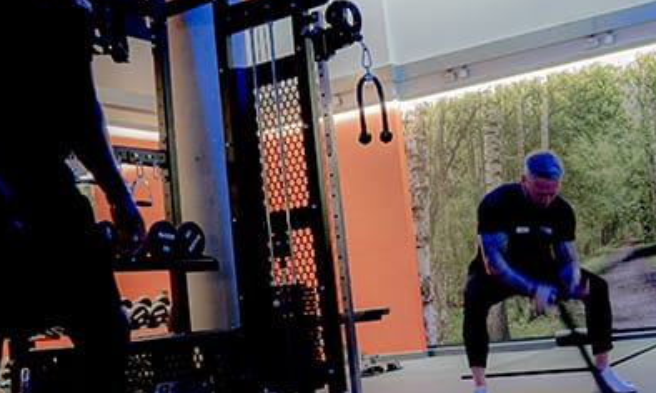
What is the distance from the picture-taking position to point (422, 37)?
26.3 feet

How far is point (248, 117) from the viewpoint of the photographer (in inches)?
170

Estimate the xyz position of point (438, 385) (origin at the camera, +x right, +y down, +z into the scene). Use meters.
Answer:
(0.74, 1.26, 5.06)

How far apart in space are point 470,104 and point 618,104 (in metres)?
1.49

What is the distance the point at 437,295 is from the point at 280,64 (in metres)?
4.27

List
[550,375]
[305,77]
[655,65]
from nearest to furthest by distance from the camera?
[305,77] → [550,375] → [655,65]

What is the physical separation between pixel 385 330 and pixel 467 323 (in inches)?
171

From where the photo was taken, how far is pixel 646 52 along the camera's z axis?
23.1 feet

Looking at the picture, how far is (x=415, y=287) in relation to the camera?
799 centimetres

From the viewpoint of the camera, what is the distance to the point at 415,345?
25.9 feet

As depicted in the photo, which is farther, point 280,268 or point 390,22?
point 390,22

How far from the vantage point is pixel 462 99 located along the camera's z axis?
7978 mm

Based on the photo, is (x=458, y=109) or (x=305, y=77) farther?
(x=458, y=109)

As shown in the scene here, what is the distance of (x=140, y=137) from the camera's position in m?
8.47

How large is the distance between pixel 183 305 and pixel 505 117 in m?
4.55

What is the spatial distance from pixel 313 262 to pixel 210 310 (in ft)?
2.54

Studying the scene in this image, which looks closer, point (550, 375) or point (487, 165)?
point (550, 375)

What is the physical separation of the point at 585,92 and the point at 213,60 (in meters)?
4.01

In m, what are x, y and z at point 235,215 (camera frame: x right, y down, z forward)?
(-0.50, 0.11, 4.22)

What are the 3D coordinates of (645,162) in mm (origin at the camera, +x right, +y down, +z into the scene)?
(2991, -322, 7063)

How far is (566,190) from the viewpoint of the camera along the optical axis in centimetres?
738

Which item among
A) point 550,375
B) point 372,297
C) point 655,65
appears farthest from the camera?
point 372,297

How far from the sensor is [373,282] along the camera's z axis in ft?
27.2
